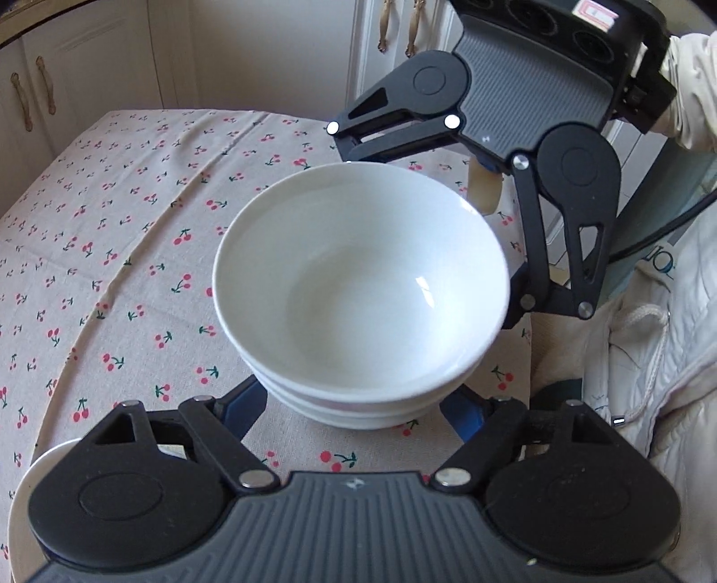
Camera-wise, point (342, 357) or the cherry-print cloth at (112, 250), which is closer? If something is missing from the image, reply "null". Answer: point (342, 357)
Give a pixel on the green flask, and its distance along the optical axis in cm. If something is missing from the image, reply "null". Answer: null
